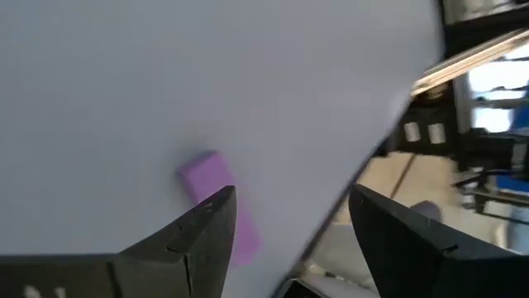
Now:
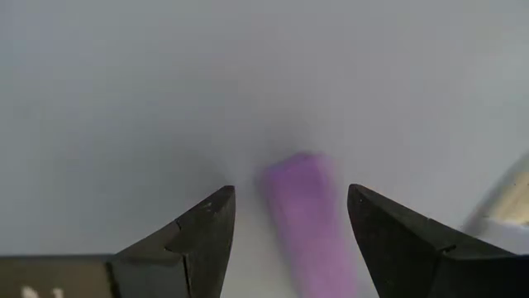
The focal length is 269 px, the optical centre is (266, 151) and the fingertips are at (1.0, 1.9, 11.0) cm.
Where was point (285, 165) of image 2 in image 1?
[202, 161]
